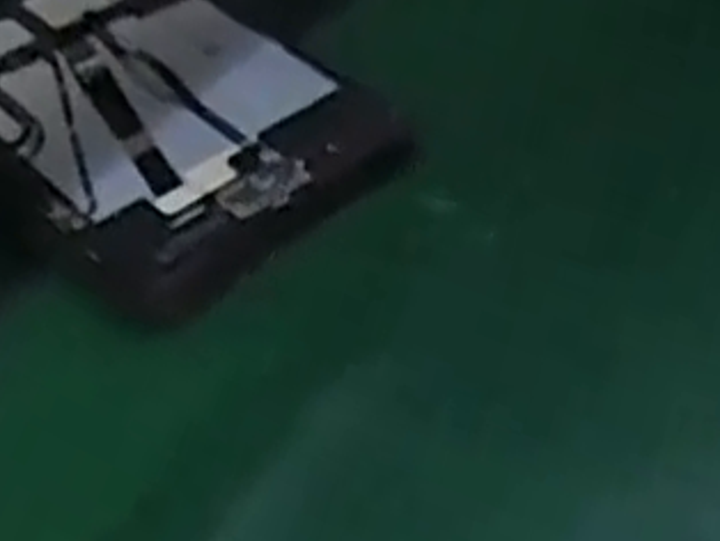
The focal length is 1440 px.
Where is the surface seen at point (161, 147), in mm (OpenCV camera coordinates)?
(-88, -55, 647)

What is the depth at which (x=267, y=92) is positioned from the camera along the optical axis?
2.168 ft

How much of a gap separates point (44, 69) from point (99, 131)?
0.208 feet

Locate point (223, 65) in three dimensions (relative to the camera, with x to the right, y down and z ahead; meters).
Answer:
(-0.064, -0.097, 0.681)

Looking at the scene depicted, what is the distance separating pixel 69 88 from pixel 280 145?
0.398 feet

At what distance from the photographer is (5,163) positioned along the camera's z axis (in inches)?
25.63

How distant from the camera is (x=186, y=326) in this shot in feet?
1.854

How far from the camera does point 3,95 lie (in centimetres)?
69.0

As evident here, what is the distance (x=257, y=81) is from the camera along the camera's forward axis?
0.667 meters

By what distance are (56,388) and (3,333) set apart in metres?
0.037

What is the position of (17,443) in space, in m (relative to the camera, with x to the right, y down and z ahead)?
(-0.124, 0.062, 0.543)

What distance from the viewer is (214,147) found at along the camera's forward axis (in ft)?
2.093

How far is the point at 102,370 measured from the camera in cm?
55.7

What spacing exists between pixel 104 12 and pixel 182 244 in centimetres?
19.4

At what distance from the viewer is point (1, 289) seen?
0.592 m

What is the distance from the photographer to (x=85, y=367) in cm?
55.8
